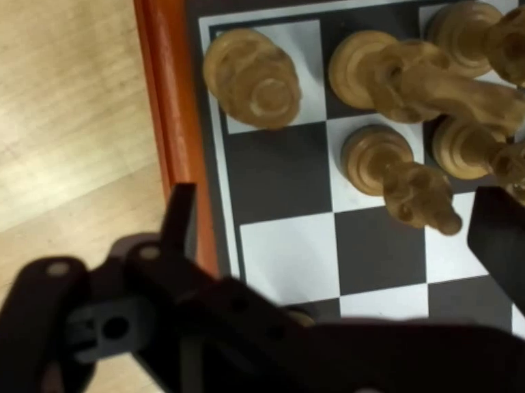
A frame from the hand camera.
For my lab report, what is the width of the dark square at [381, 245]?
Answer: 3.9 cm
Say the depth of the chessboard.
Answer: 21.8 cm
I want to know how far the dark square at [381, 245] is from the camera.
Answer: 22.0 cm
